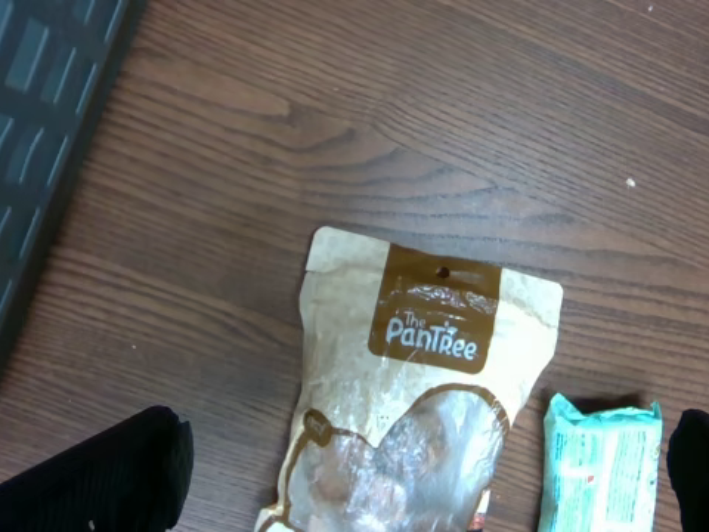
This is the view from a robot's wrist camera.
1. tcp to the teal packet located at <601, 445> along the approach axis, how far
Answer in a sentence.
Measured along the approach axis, the fingertips are short of the teal packet located at <601, 445> by 0.141 m.
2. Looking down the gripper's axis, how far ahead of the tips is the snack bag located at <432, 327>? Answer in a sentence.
Along the tool axis, the snack bag located at <432, 327> sits beyond the tool tip by 0.157 m.
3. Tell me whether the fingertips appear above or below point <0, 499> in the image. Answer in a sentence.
In the image, the fingertips are above point <0, 499>.
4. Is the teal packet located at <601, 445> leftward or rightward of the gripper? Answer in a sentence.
To center on the teal packet located at <601, 445>, the arm must translate right.
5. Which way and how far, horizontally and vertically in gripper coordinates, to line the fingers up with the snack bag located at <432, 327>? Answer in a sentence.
The sideways and vertical offset from the gripper's axis to the snack bag located at <432, 327> is 0.009 m to the right and 0.077 m down.
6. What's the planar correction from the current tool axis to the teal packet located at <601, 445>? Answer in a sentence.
The alignment correction needed for the teal packet located at <601, 445> in the gripper's own frame is 0.113 m to the right and 0.152 m down.
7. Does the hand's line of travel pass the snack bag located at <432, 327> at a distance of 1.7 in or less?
Nope.
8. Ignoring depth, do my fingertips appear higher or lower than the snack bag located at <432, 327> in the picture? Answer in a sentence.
The fingertips are lower in the picture.
